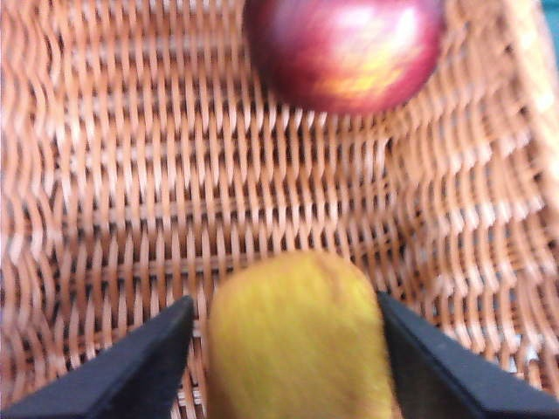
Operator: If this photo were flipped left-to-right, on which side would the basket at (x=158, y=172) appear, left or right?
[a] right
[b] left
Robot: [a] right
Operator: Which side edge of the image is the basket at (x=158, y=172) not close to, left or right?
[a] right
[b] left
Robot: [a] right
